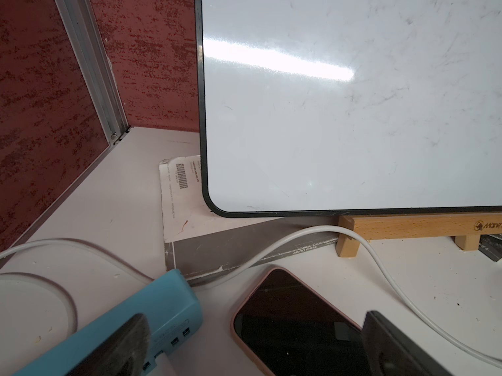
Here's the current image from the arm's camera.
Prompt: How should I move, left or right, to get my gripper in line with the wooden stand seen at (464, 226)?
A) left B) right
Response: B

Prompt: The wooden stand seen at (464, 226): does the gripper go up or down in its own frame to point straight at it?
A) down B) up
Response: A

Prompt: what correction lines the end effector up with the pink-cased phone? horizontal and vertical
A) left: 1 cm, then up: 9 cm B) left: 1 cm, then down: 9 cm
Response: B

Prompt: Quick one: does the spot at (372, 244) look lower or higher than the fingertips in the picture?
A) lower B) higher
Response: B

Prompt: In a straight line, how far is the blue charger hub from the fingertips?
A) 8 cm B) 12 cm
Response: A

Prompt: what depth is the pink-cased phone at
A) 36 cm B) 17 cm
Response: B

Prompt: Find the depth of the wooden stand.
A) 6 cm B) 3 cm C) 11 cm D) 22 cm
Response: D

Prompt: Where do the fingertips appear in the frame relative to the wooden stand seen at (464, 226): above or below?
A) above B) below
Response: B

